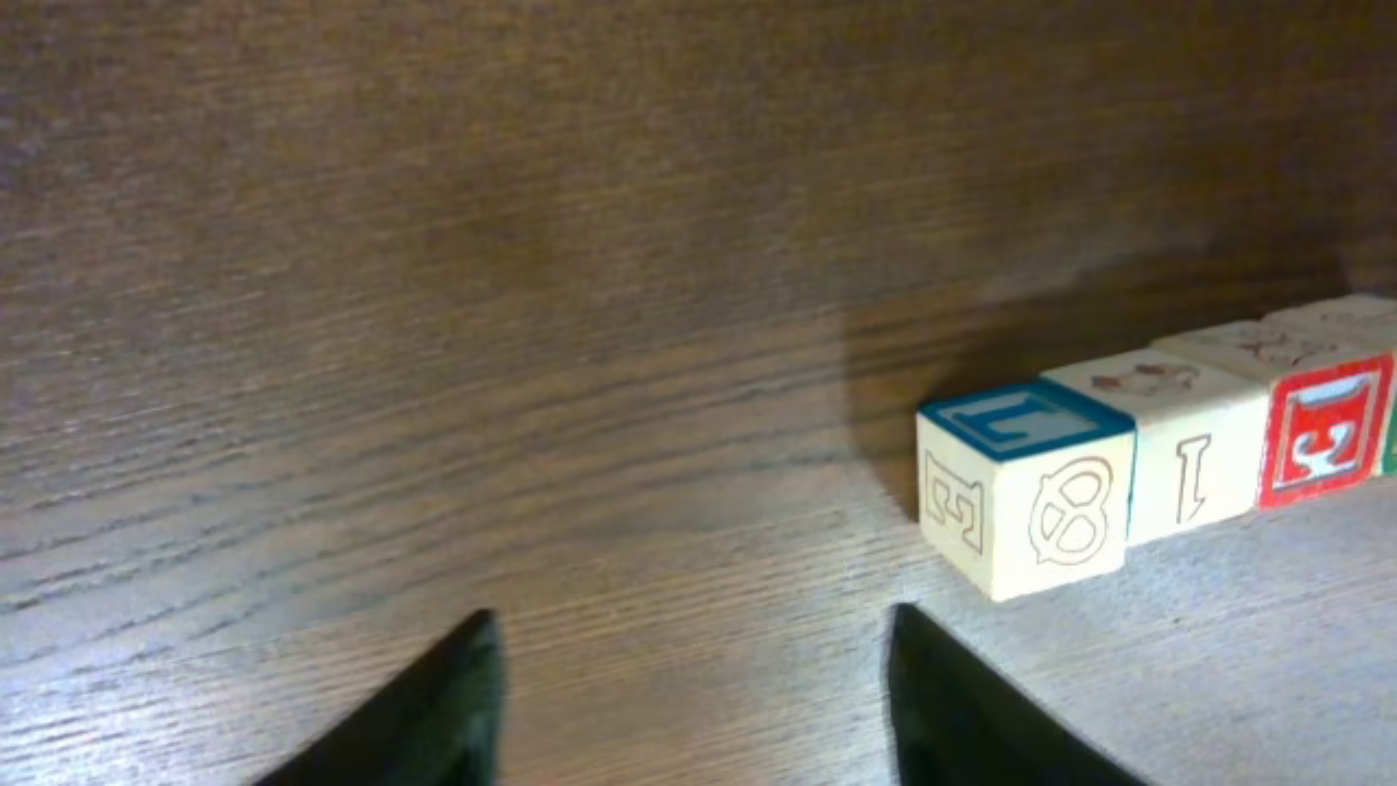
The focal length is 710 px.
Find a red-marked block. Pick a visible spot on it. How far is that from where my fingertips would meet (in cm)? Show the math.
Where the fingertips would meet: pixel (693, 645), depth ≈ 9.5 cm
Red-marked block: pixel (1326, 378), depth ≈ 14.0 cm
Forward = object depth − fingertip depth = 14.0 − 9.5 = 4.5 cm
Right of the fingertips ≈ 12.6 cm
Down from the fingertips ≈ -3.7 cm
Total distance = √(forward² + right² + down²) = √(4.5² + 12.6² + (-3.7)²) = 13.9 cm
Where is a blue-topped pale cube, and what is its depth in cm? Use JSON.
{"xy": [1027, 450], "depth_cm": 13.1}
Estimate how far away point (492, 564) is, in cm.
14.4
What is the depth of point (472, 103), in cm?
11.8
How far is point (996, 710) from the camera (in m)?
0.07
